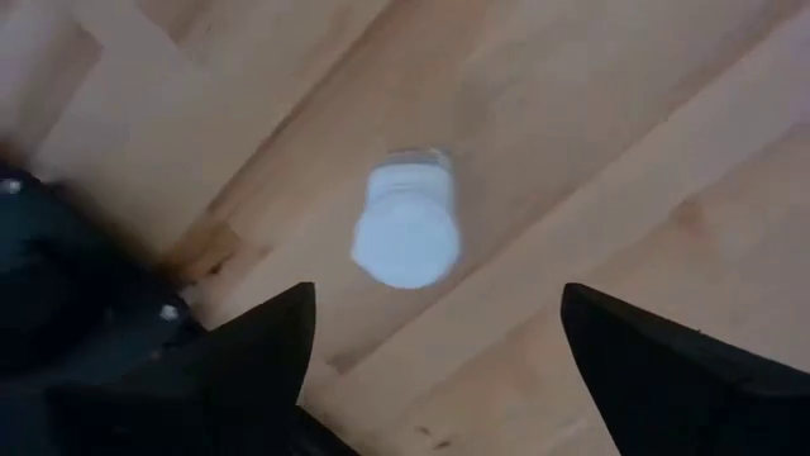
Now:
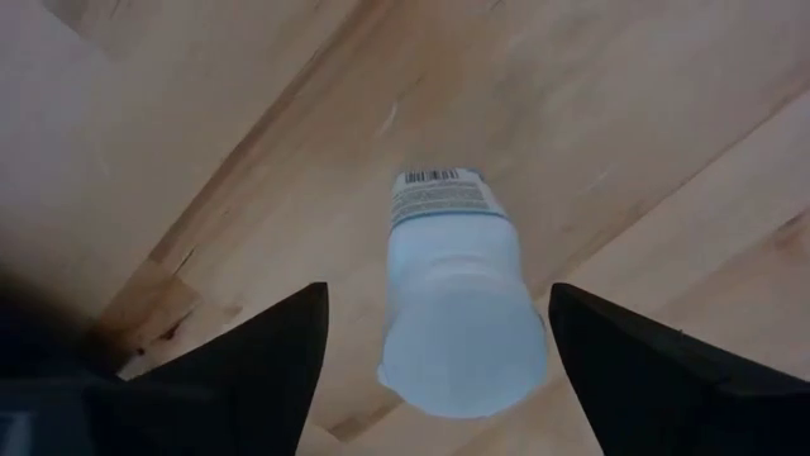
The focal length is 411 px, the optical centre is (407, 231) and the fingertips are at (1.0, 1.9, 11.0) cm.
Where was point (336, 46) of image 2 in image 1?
[344, 62]
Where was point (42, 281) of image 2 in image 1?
[132, 222]
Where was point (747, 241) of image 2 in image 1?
[652, 218]
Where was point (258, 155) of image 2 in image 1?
[283, 142]
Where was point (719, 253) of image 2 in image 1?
[631, 228]
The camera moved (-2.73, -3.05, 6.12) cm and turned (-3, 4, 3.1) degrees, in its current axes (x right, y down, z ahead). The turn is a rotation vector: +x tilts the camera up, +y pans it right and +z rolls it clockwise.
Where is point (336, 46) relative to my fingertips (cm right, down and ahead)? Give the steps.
Match in image 1: (344, 62)
Lens distortion: small
With the camera's turn undone = (344, 62) rotated by (3, -4, -3.1) degrees = (302, 38)
Parallax in x = 302 - 336 = -34 px
Pixels from centre = 302 - 407 = -105 px
Depth = (focal length · move right - pixels from centre · move ahead) / parallax = (411 · (-2.73) - (-105) · 6.12) / (-34) = (-1122.03 - (-642.6)) / (-34) = -479.43 / (-34) = 14.1 cm
Right of the camera = (x - centre x) · depth / focal length = (336 - 407) · 14.1 / 411 = -2.4 cm
Down from the camera = (y - centre y) · depth / focal length = (46 - 231) · 14.1 / 411 = -6.3 cm
Offset = (right, down, depth) - fingertips = (-2.4, -6.3, 14.1) - (1.0, 1.9, 11.0) = (-3.4, -8.2, 3.1) cm
Between the fingers? no
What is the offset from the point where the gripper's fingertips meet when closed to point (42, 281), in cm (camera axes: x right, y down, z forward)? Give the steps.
Match in image 1: (132, 222)
Lens distortion: small
With the camera's turn undone = (132, 222) rotated by (3, -4, -3.1) degrees = (87, 216)
Parallax in y = 216 - 281 = -65 px
Pixels from centre = 216 - 231 = -15 px
Depth = (focal length · move down - pixels from centre · move ahead) / parallax = (411 · (-3.05) - (-15) · 6.12) / (-65) = (-1253.55 - (-91.8)) / (-65) = -1161.75 / (-65) = 17.9 cm
Right of the camera ≈ -16.2 cm
Down from the camera ≈ 2.2 cm
Offset = (right, down, depth) - fingertips = (-16.2, 2.2, 17.9) - (1.0, 1.9, 11.0) = (-17.2, 0.3, 6.9) cm
Between the fingers? no
